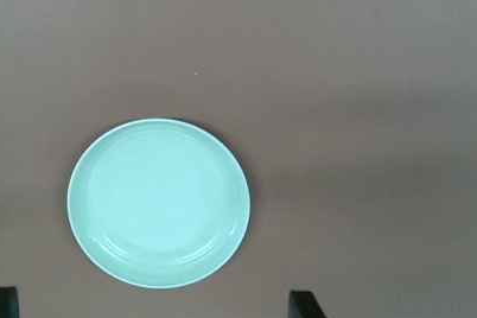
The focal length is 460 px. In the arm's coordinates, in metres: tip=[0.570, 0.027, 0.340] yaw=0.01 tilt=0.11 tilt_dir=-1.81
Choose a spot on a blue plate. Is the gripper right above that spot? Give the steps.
Blue plate: pixel (159, 202)
Spot straight below the gripper: (183, 122)
Error right in the image ≈ -0.028 m
Error up in the image ≈ -0.097 m
Image right, in the arm's axes = (cos(yaw), sin(yaw)) = (cos(0.01), sin(0.01)) = (1.000, 0.010)
Image up, in the arm's axes = (-sin(yaw), cos(yaw)) = (-0.010, 1.000)
Move = error right · image right + error up · image up = -0.028 · (1.000, 0.010) + (-0.097) · (-0.010, 1.000) = (-0.027, -0.097) m
Goal = tip + move = (0.570, 0.027) + (-0.027, -0.097) = (0.543, -0.070) m
Length of the move = √((-0.027)² + (-0.097)²) = 0.101 m
Lined up (within 0.02 m)? 0.101 ≥ 0.02, so no
